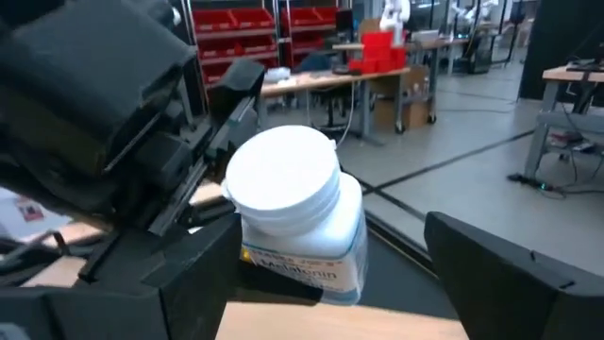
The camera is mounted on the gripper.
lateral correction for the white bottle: 1.3 cm left
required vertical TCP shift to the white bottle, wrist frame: 1.1 cm up
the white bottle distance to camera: 10.3 cm
